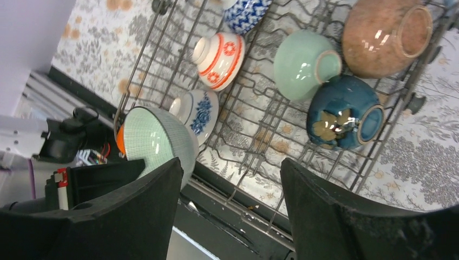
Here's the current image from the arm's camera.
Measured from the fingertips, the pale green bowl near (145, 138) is 189 mm away.
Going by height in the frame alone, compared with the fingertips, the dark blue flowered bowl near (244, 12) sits higher.
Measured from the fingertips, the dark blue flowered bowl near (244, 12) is 331 mm away.
